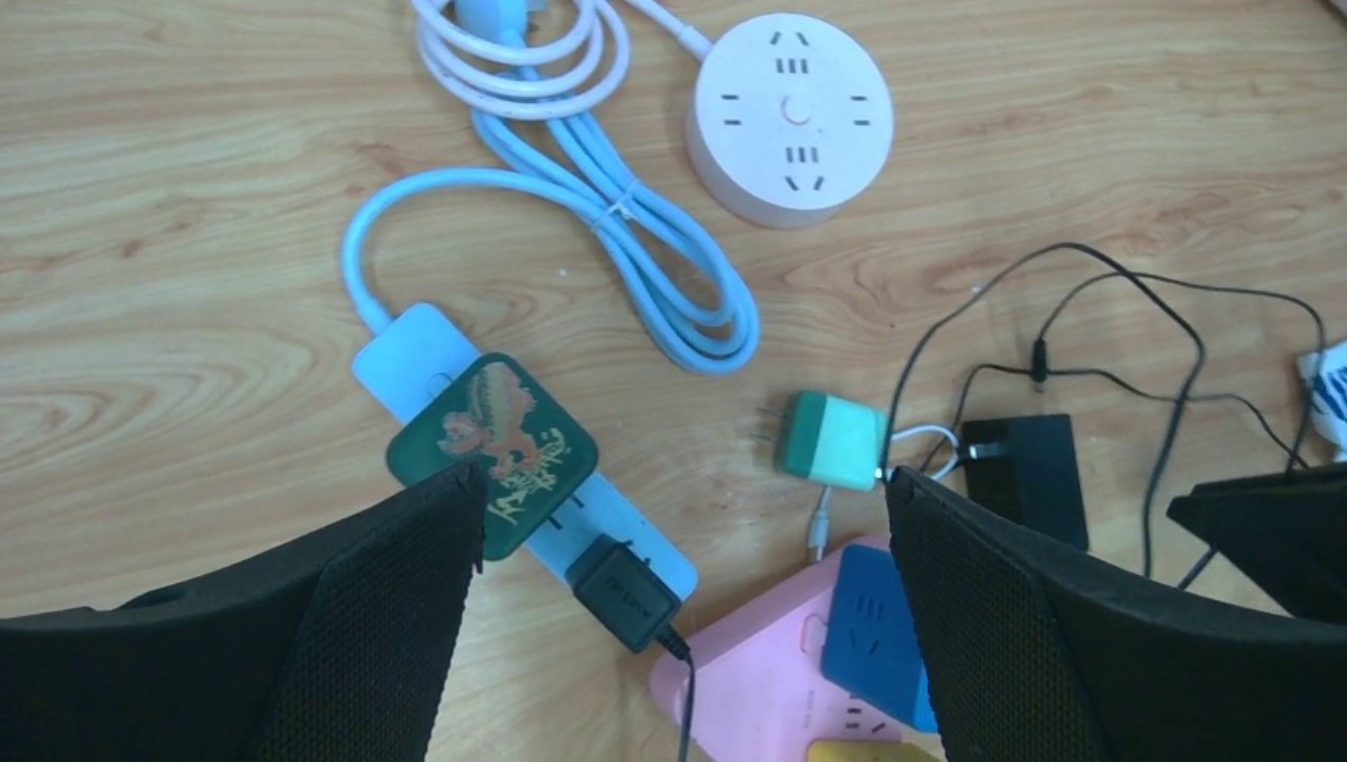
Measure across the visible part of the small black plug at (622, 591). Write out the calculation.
Real size ≈ 2.5 cm
Edge pixels: (596, 618), (647, 567)
Size in pixels = √((647 − 596)² + (618 − 567)²) = 72 px
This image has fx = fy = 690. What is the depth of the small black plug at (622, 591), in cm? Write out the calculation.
Distance = focal length × real size / size in pixels = 690 × 2.5 / 72 = 24.0 cm
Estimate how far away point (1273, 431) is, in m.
0.397
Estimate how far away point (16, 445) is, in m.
0.283
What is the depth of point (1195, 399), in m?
0.390
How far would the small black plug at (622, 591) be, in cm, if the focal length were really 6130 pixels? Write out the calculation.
Distance = focal length × real size / size in pixels = 6130 × 2.5 / 72 = 212.8 cm
